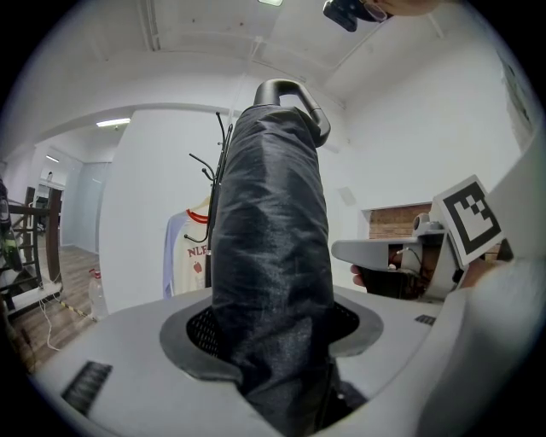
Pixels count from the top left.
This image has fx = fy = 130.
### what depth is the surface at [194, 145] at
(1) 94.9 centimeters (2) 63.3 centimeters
1

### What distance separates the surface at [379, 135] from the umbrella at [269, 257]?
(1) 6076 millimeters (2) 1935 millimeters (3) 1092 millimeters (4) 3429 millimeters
2

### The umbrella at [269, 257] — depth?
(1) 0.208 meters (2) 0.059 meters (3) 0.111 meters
2

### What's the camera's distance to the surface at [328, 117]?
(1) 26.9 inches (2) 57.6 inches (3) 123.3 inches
2

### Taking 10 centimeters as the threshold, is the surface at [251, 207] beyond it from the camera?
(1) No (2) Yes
1

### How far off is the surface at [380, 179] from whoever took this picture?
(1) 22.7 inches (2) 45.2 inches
2

